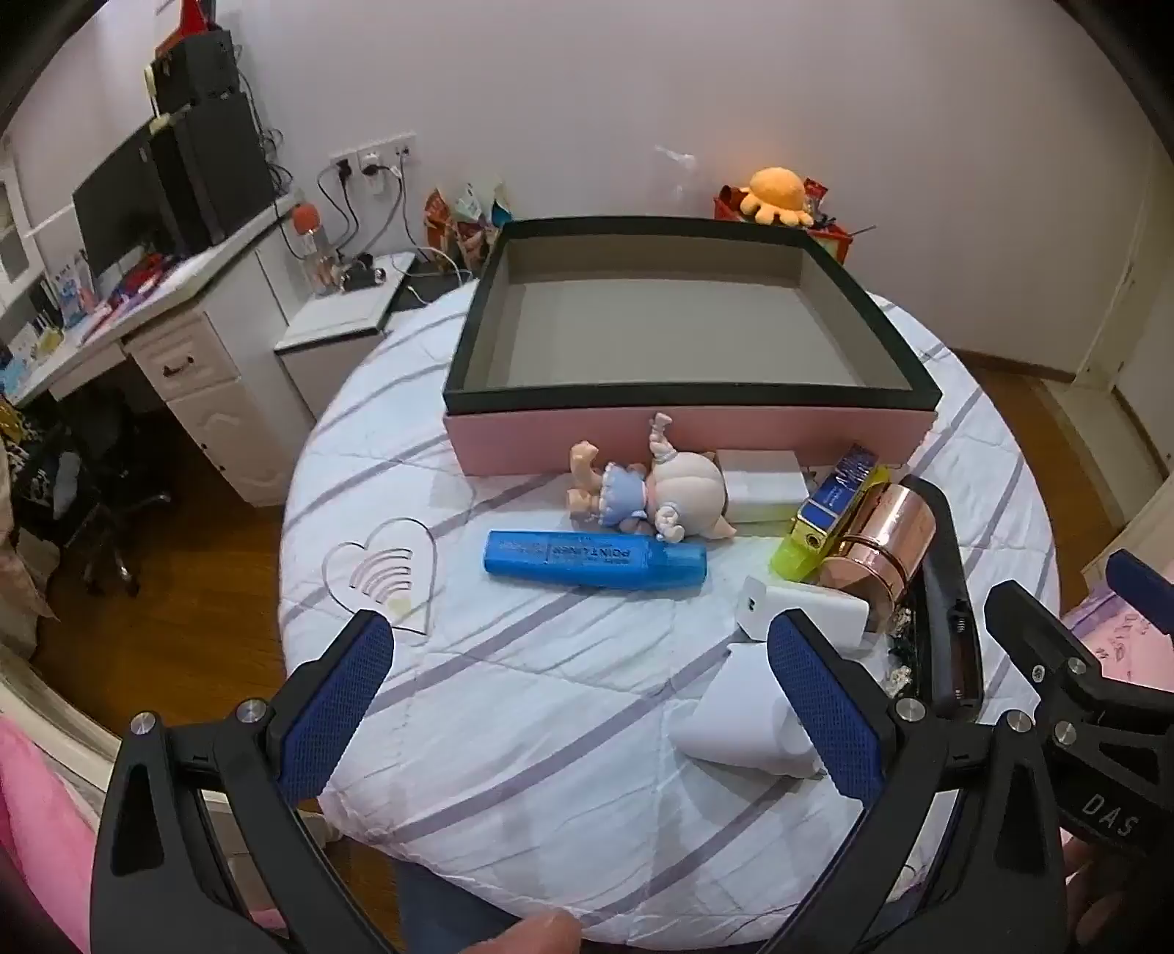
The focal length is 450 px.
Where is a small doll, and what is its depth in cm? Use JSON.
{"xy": [679, 494], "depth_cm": 20.4}
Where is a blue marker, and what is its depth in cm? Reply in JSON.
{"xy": [617, 561], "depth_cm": 20.1}
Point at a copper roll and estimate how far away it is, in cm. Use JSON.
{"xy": [878, 551], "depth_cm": 16.6}
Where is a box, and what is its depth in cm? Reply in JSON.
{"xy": [735, 329], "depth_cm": 32.5}
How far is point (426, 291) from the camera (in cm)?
101.1
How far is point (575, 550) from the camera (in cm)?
20.7
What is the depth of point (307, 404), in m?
1.048
